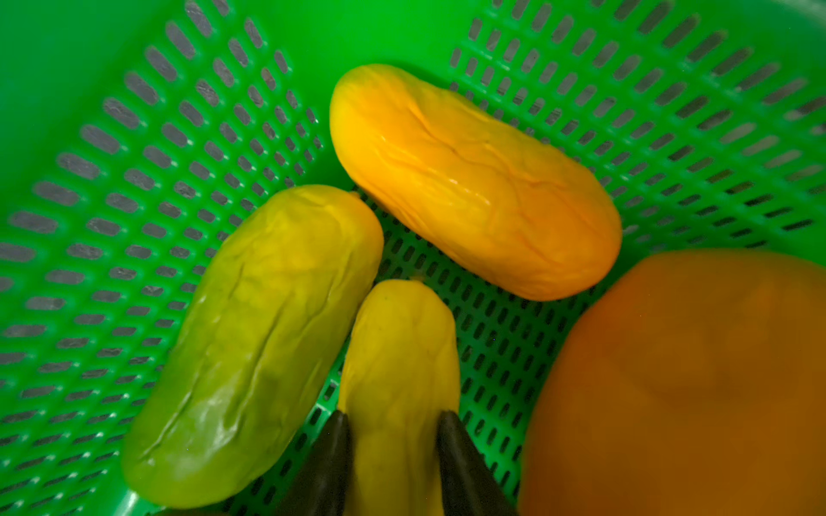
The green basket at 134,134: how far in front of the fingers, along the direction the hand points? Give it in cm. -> I'd say 2.0 centimetres.
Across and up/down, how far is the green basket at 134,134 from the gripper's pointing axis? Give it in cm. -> Move 7.2 centimetres to the left and 8.1 centimetres up.
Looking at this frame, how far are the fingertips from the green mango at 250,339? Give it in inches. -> Something like 2.1 inches.
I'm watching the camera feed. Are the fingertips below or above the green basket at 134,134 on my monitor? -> The fingertips appear below the green basket at 134,134 in the picture.
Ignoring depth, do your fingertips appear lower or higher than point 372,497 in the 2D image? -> In the 2D image, the fingertips appear higher than point 372,497.
